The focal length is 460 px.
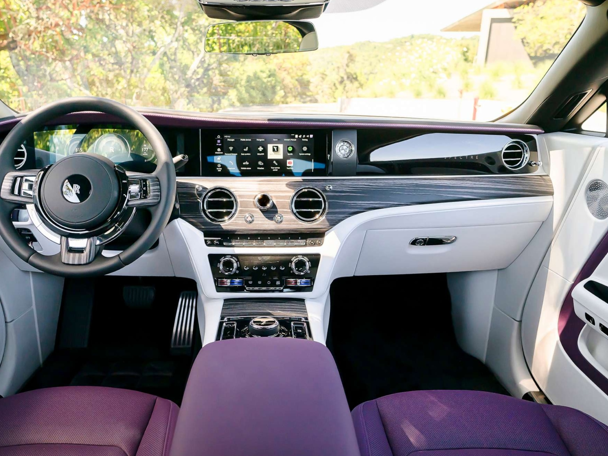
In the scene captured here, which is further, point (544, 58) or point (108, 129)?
point (544, 58)

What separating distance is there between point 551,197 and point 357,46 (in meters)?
2.40

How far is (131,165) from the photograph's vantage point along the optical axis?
6.15 ft

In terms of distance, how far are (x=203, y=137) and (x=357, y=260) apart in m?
0.89

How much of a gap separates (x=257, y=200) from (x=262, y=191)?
0.04m

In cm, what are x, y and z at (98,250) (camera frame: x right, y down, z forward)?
(-64, 7, 139)

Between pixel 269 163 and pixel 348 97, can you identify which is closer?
pixel 269 163

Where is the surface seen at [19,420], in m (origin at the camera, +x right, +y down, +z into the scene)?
(-0.72, 0.48, 1.12)

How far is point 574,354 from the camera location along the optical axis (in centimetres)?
180

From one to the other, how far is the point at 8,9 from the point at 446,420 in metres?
3.26

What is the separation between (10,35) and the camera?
2955 mm

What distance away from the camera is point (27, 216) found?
1.81 metres

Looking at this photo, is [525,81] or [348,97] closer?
[525,81]

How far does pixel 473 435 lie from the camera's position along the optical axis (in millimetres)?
1206

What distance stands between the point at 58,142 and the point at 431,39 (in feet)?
14.6

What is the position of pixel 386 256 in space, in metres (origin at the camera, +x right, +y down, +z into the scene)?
(0.37, 0.13, 2.19)

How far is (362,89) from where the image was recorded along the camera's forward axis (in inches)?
160

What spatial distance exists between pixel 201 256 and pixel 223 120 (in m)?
0.56

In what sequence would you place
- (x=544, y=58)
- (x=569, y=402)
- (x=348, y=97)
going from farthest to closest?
(x=348, y=97), (x=544, y=58), (x=569, y=402)

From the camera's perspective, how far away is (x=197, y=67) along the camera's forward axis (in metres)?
2.66

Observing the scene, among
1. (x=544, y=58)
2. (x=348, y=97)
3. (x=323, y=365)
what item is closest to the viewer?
(x=323, y=365)

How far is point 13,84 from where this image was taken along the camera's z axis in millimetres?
2341

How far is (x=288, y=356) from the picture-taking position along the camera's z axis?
41.5 inches
